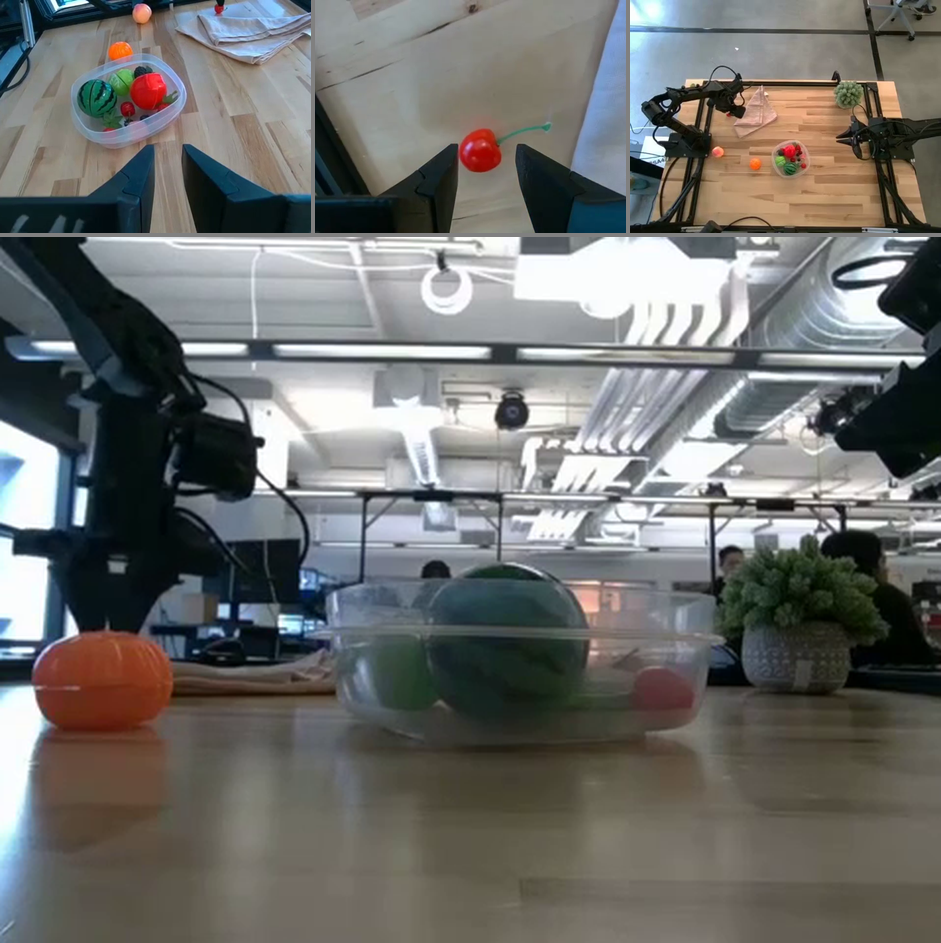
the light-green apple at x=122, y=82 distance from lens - 32.6 cm
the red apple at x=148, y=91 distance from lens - 30.4 cm
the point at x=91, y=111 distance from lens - 30.3 cm
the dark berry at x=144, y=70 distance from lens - 33.6 cm
